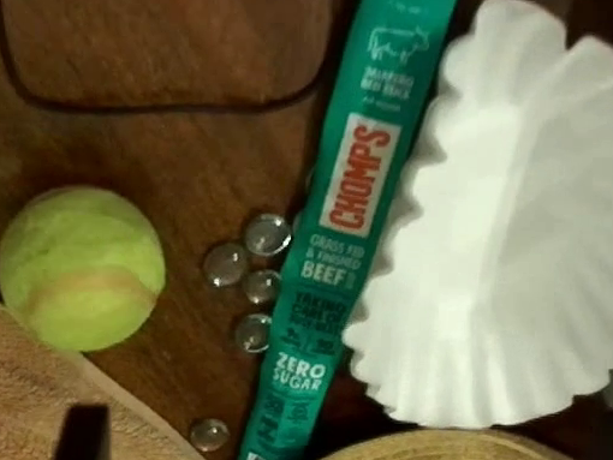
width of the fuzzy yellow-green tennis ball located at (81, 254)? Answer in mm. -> 61 millimeters.
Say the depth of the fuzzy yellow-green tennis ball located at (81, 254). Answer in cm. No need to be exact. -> 31 centimeters.
